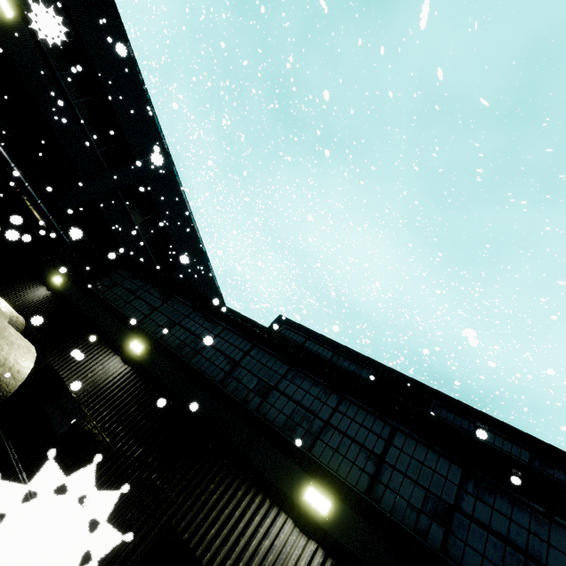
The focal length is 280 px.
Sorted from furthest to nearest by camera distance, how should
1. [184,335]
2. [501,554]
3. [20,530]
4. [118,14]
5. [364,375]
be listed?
1. [118,14]
2. [364,375]
3. [184,335]
4. [501,554]
5. [20,530]

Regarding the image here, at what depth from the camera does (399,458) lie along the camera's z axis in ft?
17.5

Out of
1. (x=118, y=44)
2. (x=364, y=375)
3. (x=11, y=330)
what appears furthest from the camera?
(x=364, y=375)

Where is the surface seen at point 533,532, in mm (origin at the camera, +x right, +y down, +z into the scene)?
(3854, 3854, 4373)

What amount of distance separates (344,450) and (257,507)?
6.15ft

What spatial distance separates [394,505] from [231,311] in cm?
582

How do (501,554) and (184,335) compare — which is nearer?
(501,554)

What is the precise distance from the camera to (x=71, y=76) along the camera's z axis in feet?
45.9

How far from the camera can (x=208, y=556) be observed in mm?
4542

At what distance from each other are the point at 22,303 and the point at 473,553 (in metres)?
14.3

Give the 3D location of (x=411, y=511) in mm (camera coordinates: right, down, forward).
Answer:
(2149, 3830, 4752)

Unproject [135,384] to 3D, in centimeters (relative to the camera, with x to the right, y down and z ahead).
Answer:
(-372, 259, 718)

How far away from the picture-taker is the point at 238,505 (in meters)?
5.00

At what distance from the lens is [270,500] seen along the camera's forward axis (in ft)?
16.4

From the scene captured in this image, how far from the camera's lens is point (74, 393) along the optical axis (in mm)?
7217

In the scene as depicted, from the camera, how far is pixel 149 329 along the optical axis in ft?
28.9

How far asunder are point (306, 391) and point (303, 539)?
262 cm

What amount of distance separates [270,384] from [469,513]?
4.21 m

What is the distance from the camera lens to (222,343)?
803cm

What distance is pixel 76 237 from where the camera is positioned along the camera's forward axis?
3093 millimetres

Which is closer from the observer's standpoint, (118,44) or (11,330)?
(118,44)

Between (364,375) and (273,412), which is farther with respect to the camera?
(364,375)

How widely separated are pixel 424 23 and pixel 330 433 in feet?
20.4
